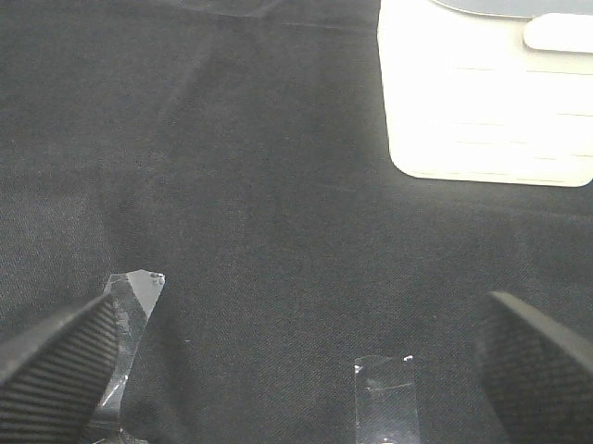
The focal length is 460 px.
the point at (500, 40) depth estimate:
14.0 inches.
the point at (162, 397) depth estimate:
13.4 inches.
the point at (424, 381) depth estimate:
13.9 inches.
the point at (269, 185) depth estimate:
18.6 inches.
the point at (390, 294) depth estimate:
15.7 inches.
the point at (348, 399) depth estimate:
13.5 inches.
